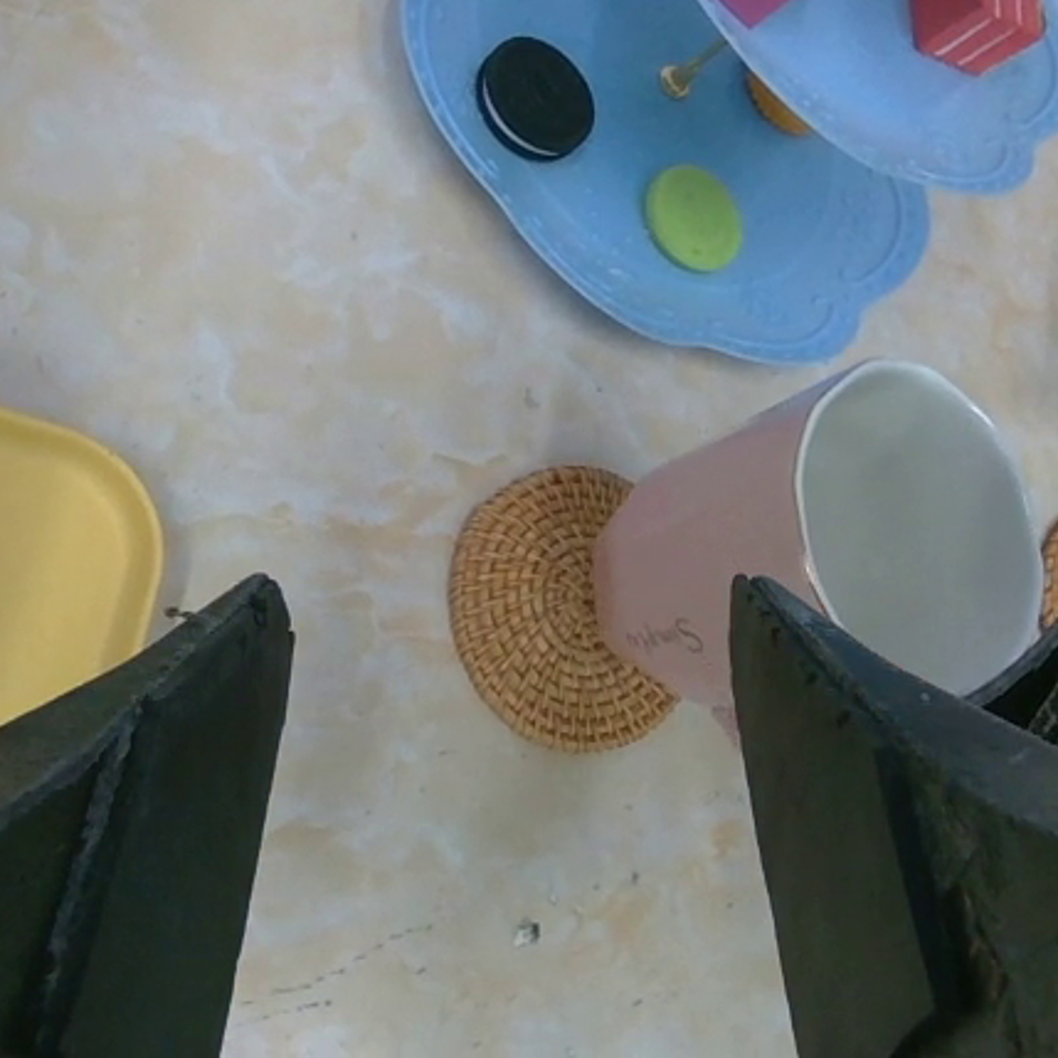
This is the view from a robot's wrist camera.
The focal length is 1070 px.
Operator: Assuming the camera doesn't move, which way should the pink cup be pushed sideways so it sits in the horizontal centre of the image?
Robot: left
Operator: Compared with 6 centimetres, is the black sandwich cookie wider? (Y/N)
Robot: N
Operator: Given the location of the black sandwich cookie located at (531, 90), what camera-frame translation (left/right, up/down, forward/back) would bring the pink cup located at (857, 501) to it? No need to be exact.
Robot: left 9 centimetres, up 15 centimetres, forward 10 centimetres
